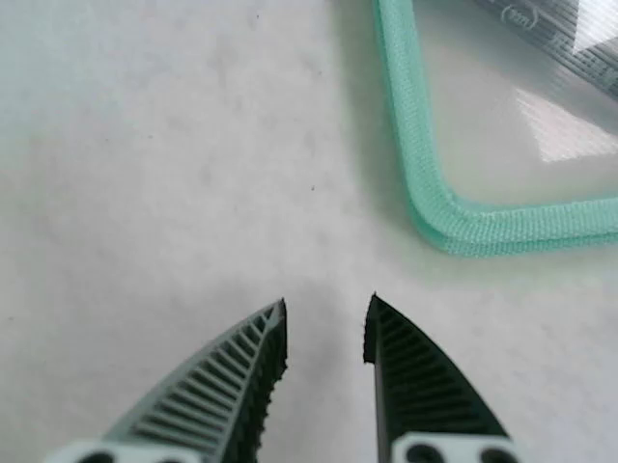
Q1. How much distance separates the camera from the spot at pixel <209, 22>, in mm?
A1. 202 mm

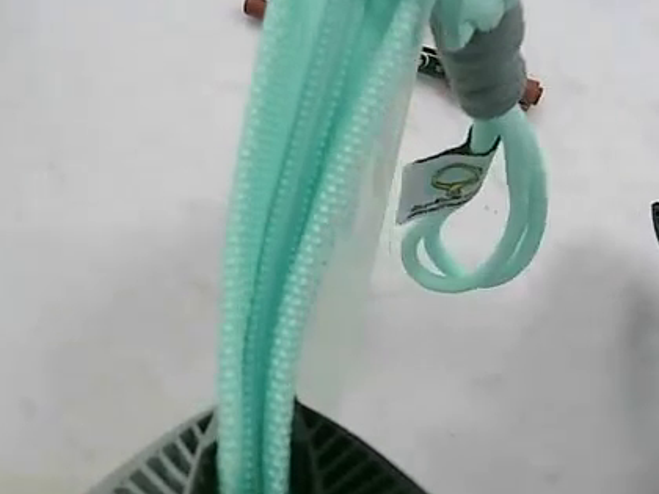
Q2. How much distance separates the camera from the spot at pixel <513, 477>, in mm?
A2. 294 mm

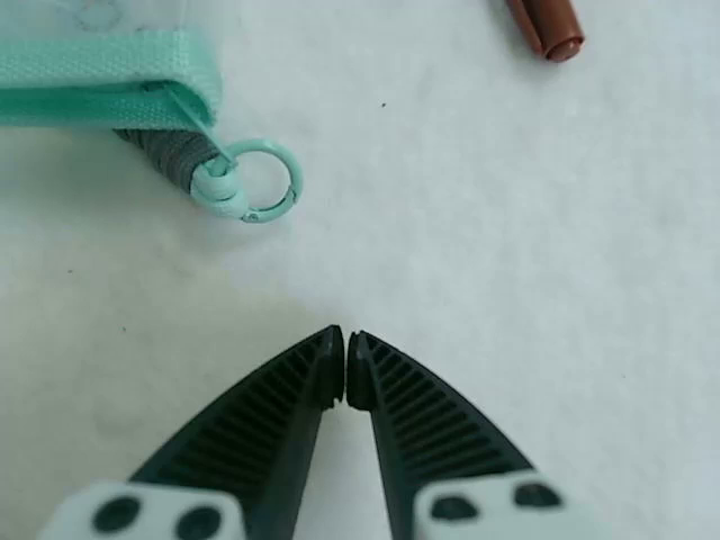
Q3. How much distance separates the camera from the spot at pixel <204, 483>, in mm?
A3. 82 mm

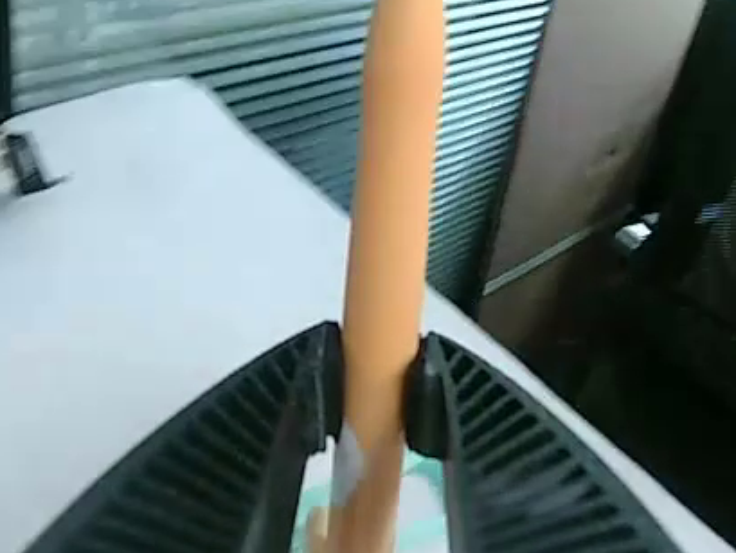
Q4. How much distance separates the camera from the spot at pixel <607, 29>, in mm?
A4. 1033 mm

